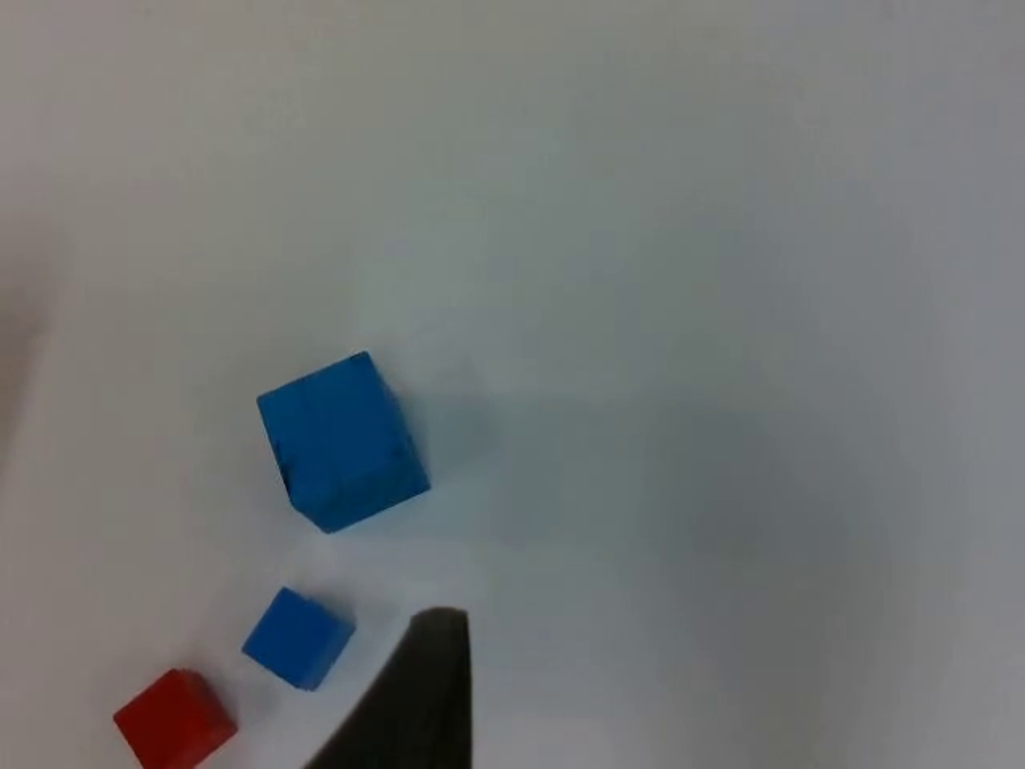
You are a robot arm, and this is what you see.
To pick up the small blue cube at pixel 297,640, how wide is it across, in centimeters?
3.4
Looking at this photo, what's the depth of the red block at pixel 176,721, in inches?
14.7
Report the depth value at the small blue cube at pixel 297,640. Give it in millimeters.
379
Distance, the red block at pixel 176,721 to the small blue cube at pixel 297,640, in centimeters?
5.3
